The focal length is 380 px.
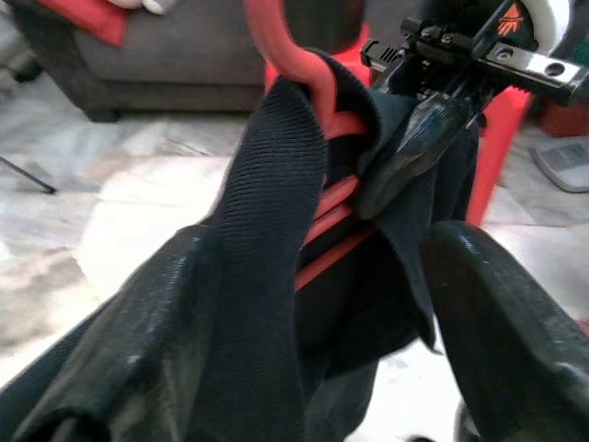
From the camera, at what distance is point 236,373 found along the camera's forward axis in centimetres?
10.3

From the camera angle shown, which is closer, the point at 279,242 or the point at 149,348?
the point at 149,348

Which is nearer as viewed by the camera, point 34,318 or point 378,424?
point 378,424

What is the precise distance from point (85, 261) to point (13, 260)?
222mm

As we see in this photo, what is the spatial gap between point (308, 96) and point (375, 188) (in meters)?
0.058

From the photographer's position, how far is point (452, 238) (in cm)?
8.5

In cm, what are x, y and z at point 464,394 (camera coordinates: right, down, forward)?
(3.6, 3.7, 7.8)

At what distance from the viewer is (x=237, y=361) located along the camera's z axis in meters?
0.103

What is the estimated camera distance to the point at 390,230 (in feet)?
0.545

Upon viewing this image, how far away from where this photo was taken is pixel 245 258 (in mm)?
100

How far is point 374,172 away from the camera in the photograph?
0.483 ft

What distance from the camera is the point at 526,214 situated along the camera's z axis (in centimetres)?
107.8

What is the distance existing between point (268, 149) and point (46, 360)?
0.075m

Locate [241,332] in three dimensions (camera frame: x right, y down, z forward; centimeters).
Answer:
(-1.6, 3.1, 10.2)

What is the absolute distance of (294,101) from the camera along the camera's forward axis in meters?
0.100

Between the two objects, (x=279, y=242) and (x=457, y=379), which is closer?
(x=457, y=379)
